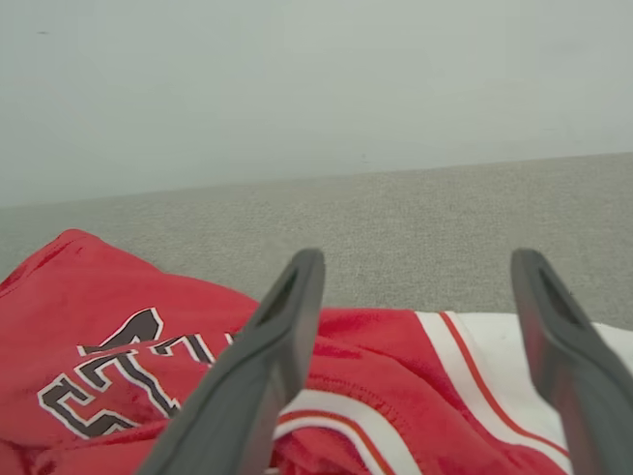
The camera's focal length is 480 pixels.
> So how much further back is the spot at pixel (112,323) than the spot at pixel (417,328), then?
by 3.9 in
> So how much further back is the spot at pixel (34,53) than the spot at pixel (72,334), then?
by 13.5 in
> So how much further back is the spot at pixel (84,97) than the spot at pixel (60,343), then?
by 14.5 in
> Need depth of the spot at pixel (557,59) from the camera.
About 20.6 in.
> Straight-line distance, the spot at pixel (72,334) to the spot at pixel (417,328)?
They're about 9.0 in apart.
